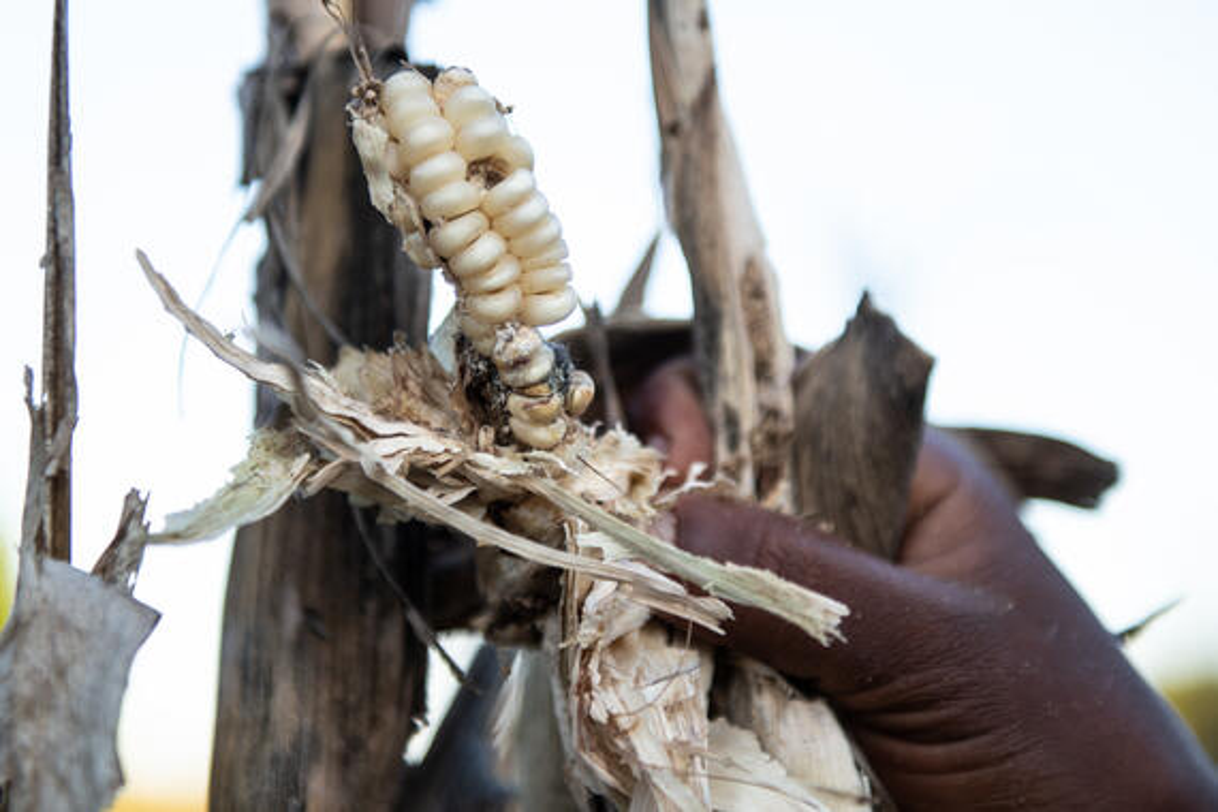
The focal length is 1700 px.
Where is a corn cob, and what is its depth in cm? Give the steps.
Position in the image: (475, 231)
Edge pixels: (402, 73), (565, 432)
Apparent span = √((565 − 402)² + (432 − 73)²) = 394 px
Real span ≈ 8.0 cm
Depth = focal length × real span ÷ apparent span = 1700 × 8.0 ÷ 394 = 34.5 cm
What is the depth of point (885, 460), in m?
0.436
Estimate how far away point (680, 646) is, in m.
0.387
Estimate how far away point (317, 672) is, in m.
0.435
